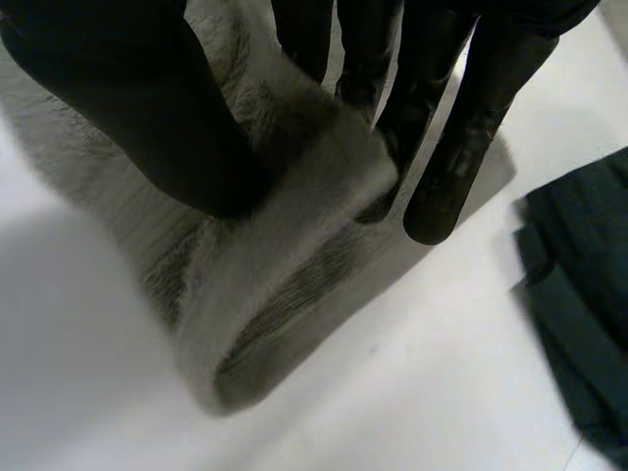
[request] depth of point [596, 157]
In cm, please. Round it. Answer in JSON.
[reply] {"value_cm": 39}
[request] Are the camera and point [357, 421] separated by more than 10 cm? Answer in JSON.
[reply] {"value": true}
[request] i need the depth for point [78, 275]
In cm, please. Round it. Answer in JSON.
[reply] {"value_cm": 16}
[request] Say the depth of point [551, 311]. In cm, please. Round it. Answer in JSON.
[reply] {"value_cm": 24}
[request] How far away from the viewer does point [66, 236] sit, in cm? Round it. Answer in JSON.
[reply] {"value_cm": 16}
